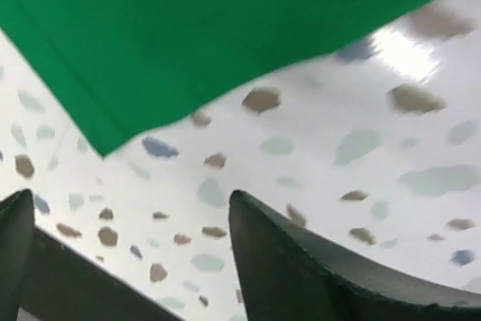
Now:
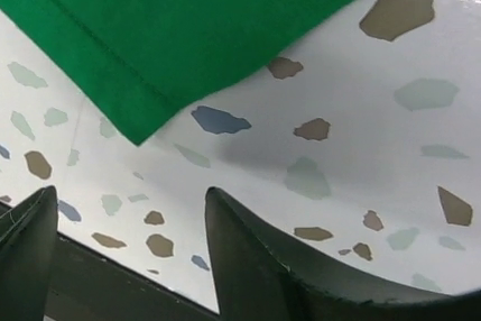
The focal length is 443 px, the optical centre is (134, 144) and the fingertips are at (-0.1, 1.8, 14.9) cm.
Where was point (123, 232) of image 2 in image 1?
[81, 224]
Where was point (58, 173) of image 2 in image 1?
[39, 174]
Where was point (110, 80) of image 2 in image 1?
[89, 112]
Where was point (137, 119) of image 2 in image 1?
[104, 140]
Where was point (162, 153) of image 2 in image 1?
[118, 166]
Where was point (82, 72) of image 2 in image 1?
[71, 104]
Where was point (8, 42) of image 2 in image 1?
[23, 76]
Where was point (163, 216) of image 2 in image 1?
[113, 212]
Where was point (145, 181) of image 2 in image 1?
[104, 185]
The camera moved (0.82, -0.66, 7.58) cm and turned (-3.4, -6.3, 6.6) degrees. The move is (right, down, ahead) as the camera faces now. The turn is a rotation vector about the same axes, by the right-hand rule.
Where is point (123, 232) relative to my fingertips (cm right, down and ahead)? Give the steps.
Match in image 1: (81, 224)
Lens distortion: small
With the camera's turn undone = (81, 224) rotated by (3.4, 6.3, -6.6) degrees = (138, 199)
Shift in y = 199 - 232 = -33 px
Pixels from centre = 199 - 144 = 55 px
Depth = (focal length × move down - pixels from centre × move ahead) / shift = (443 × (-0.66) - 55 × 7.58) / (-33) = (-292.38 - 416.9) / (-33) = -709.28 / (-33) = 21.5 cm
Right of the camera = (x - centre x) × depth / focal length = (123 - 134) × 21.5 / 443 = -0.5 cm
Down from the camera = (y - centre y) × depth / focal length = (232 - 144) × 21.5 / 443 = 4.3 cm
Offset = (right, down, depth) - fingertips = (-0.5, 4.3, 21.5) - (-0.1, 1.8, 14.9) = (-0.4, 2.5, 6.6) cm
Would closing now pinch that exact spot? no
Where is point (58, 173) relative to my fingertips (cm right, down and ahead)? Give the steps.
Match in image 1: (39, 174)
Lens distortion: small
With the camera's turn undone = (39, 174) rotated by (3.4, 6.3, -6.6) degrees = (92, 155)
Shift in x = 92 - 58 = 34 px
Pixels from centre = 92 - 134 = -42 px
Depth = (focal length × move right - pixels from centre × move ahead) / shift = (443 × 0.82 - (-42) × 7.58) / 34 = (363.26 - (-318.36)) / 34 = 681.62 / 34 = 20.0 cm
Right of the camera = (x - centre x) × depth / focal length = (58 - 134) × 20.0 / 443 = -3.4 cm
Down from the camera = (y - centre y) × depth / focal length = (173 - 144) × 20.0 / 443 = 1.3 cm
Offset = (right, down, depth) - fingertips = (-3.4, 1.3, 20.0) - (-0.1, 1.8, 14.9) = (-3.3, -0.5, 5.1) cm
Would closing now pinch that exact spot? no
